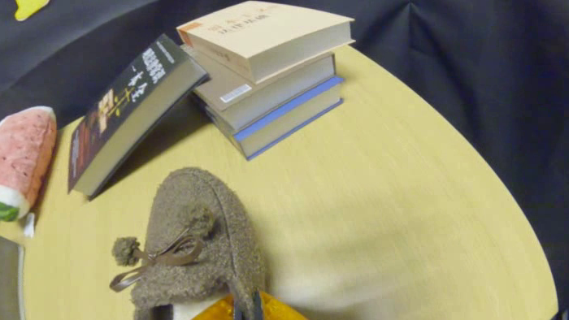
Query: Taking 80 cm as the threshold, is the point at [127, 15] beyond it from the camera?
1) No 2) Yes
Result: 1
Query: For this image, determine the depth of the dark book at pixel [130, 110].
1) 11 cm 2) 44 cm 3) 18 cm 4) 28 cm
Result: 4
Query: What depth would a depth sensor at the camera report for the point at [93, 244]?
1) 40 cm 2) 100 cm 3) 26 cm 4) 64 cm
Result: 3
Query: Please determine whether the point at [128, 92] is closer to the camera than the point at [340, 9].
1) Yes 2) No
Result: 1
Query: Estimate how far from the lens the point at [68, 133] is.
1) 21 cm 2) 96 cm 3) 45 cm
Result: 3
Query: The dark book at pixel [130, 110] and the point at [68, 133]: distance?
1) 35 cm 2) 16 cm
Result: 1
Query: What's the as-the-crow-flies distance from the point at [127, 15] to the point at [340, 9]?
1) 56 cm 2) 83 cm 3) 124 cm 4) 38 cm
Result: 1
Query: Estimate how far the point at [219, 176] lies from the point at [226, 119] in the physical scene.
1) 8 cm 2) 16 cm 3) 34 cm
Result: 1
